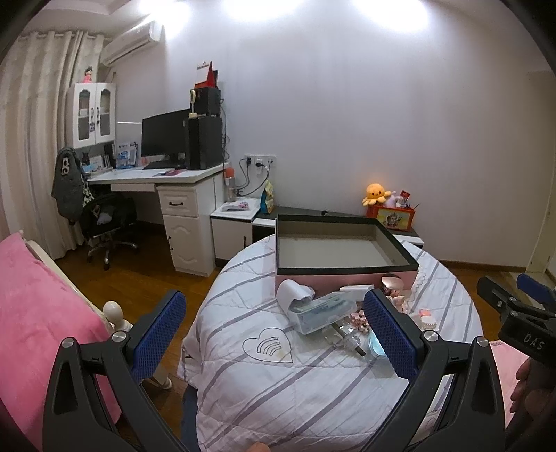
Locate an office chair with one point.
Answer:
(104, 223)

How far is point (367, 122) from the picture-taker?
1264 mm

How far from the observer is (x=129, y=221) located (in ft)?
5.129

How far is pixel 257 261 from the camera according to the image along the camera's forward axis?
0.445 meters

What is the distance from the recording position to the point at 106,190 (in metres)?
1.397

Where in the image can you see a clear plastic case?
[321,311]

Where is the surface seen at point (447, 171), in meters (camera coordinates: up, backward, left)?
(0.446, -1.228, -1.374)

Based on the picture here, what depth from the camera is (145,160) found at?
1710mm

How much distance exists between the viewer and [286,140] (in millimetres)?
1450

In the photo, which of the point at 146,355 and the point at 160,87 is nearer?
the point at 146,355

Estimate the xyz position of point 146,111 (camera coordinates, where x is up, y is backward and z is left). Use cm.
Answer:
(111.0, -155.2, 120.2)

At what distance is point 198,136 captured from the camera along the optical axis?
123.2 cm

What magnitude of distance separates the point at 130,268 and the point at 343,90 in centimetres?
210.6

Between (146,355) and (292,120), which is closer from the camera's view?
(146,355)

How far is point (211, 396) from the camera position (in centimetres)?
20.8

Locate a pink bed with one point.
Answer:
(38, 313)

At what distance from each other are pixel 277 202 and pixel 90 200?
152.4 cm

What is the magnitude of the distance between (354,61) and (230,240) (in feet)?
5.165

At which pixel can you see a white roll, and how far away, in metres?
(292, 294), 0.303 metres

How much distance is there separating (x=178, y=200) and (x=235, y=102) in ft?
2.800
